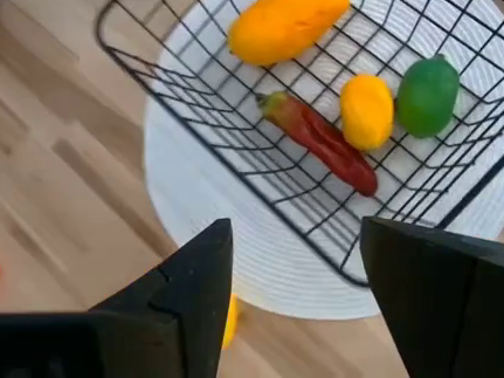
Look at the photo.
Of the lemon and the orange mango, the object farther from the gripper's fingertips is the orange mango.
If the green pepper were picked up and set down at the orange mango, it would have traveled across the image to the left.
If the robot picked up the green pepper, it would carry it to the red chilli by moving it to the left in the frame.
